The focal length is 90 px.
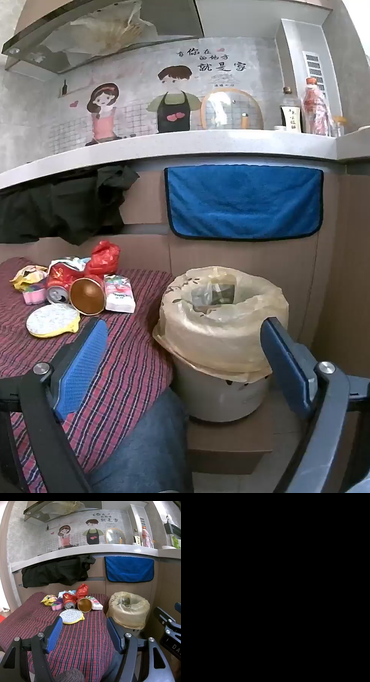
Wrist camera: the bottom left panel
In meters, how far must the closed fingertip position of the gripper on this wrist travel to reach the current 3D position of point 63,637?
0.199

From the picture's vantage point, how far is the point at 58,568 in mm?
526

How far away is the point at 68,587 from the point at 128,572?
43.0cm

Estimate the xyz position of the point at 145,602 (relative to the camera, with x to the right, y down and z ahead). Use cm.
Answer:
(28.6, 5.2, 37.6)

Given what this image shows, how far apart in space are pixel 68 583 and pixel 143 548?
1.820 ft

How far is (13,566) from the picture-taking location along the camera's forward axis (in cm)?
58.9

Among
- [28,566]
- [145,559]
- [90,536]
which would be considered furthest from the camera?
[90,536]

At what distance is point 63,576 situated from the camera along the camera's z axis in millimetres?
527

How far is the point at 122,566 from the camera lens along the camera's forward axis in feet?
1.641

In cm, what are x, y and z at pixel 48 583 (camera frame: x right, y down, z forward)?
(-33.3, -6.7, 61.8)

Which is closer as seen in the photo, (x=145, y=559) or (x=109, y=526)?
(x=145, y=559)

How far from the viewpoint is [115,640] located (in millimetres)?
74

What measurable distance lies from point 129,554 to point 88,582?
34.0 centimetres

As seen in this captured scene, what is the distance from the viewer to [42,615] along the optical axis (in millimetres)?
372

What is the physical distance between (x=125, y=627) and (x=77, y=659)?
28.6 centimetres

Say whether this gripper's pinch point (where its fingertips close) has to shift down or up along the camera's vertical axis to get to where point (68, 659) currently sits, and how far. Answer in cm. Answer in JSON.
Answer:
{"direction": "down", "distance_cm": 14.9}

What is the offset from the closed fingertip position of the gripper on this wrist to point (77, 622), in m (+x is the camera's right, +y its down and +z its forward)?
(-0.042, 0.089, 0.206)

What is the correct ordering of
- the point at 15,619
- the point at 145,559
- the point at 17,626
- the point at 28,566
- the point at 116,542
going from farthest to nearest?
the point at 116,542, the point at 28,566, the point at 145,559, the point at 15,619, the point at 17,626

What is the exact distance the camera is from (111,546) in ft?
1.500

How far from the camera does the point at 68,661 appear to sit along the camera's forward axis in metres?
0.170

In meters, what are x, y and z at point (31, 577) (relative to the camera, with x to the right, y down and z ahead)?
(-0.493, -0.128, 0.585)

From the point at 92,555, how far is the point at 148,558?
39.9cm

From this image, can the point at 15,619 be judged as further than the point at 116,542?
No

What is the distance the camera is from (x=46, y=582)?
607mm

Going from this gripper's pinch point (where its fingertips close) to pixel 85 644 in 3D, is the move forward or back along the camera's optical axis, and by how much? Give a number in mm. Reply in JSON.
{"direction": "forward", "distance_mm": 104}

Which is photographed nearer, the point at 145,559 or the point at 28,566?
the point at 145,559

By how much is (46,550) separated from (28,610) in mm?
1019
